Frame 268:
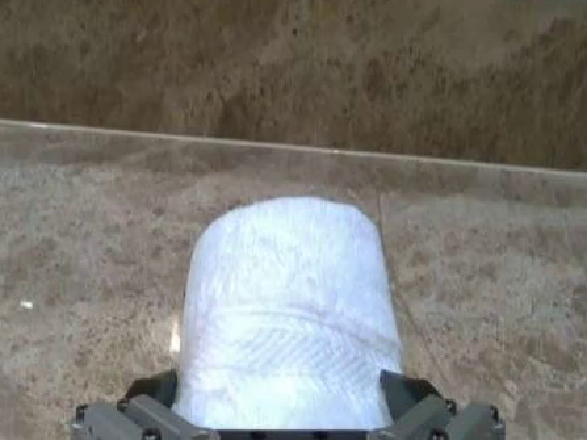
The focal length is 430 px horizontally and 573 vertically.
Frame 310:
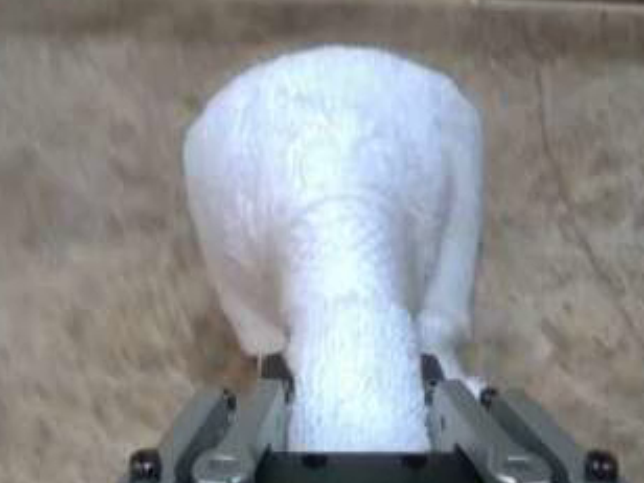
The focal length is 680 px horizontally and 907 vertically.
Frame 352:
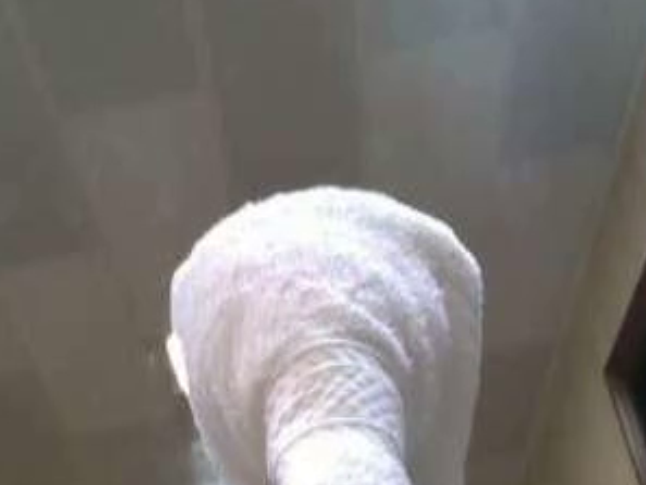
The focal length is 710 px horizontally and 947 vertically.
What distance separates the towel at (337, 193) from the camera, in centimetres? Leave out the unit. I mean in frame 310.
20
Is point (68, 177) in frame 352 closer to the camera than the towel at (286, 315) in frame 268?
Nope.
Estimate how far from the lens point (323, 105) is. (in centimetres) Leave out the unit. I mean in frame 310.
22
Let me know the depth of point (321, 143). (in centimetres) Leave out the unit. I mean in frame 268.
41
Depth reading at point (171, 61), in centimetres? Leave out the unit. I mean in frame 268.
37
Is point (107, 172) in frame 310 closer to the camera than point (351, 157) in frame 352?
Yep.
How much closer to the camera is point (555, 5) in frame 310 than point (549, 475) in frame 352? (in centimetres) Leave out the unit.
198
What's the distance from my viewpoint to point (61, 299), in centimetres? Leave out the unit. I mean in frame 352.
161
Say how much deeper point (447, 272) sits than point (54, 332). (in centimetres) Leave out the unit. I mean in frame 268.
8
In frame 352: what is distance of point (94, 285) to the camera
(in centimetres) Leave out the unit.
160
